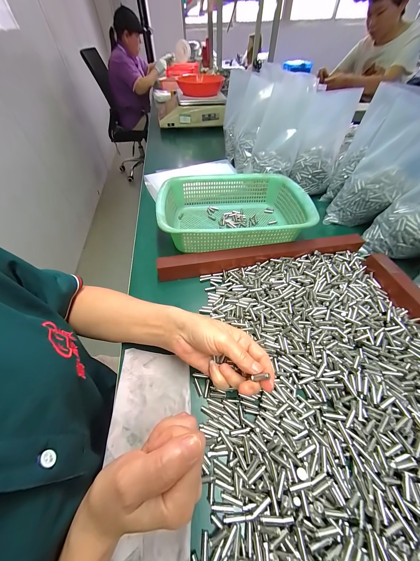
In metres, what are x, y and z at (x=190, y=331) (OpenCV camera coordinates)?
(-0.022, 0.057, 0.220)

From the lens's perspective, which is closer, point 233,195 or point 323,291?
point 323,291

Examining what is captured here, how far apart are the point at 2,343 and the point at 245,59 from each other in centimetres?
285.7

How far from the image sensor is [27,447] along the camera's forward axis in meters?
0.126

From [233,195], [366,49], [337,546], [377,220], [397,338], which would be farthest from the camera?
[366,49]

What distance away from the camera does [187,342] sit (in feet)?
0.736

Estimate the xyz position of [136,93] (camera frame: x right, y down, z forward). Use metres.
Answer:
(-0.647, -1.651, 1.739)

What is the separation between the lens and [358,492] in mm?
186

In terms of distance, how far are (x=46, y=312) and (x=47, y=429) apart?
115mm

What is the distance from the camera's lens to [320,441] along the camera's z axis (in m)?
0.209

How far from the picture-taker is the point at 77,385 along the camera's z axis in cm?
18.2

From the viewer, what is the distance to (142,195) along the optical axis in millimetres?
613

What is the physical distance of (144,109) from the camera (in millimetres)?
1739

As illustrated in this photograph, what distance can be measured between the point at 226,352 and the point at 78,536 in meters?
0.163

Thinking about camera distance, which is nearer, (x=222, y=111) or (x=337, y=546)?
(x=337, y=546)

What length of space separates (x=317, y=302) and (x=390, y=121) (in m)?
0.375

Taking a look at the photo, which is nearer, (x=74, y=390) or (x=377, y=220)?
(x=74, y=390)

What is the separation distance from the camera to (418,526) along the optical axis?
17.1cm

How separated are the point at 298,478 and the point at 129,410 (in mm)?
188

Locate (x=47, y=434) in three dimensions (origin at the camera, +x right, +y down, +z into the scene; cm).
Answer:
(-11.5, 10.9, 14.0)

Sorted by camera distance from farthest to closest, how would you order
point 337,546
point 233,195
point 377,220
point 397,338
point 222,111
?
point 222,111 → point 233,195 → point 377,220 → point 397,338 → point 337,546

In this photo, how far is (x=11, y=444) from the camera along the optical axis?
12.0 cm

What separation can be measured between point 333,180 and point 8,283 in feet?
2.151
